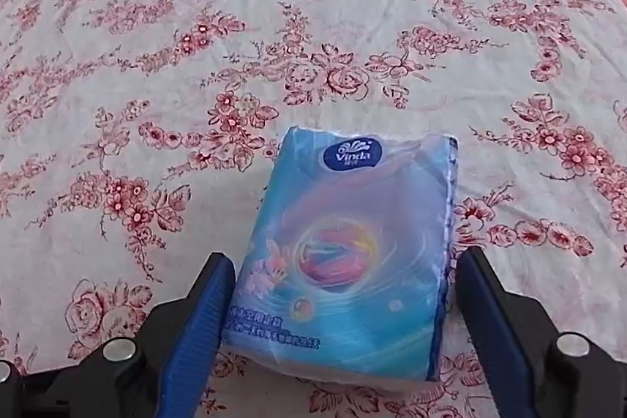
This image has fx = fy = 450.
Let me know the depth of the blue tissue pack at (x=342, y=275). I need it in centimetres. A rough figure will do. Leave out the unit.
10

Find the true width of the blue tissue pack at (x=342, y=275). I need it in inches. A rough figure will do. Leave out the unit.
2

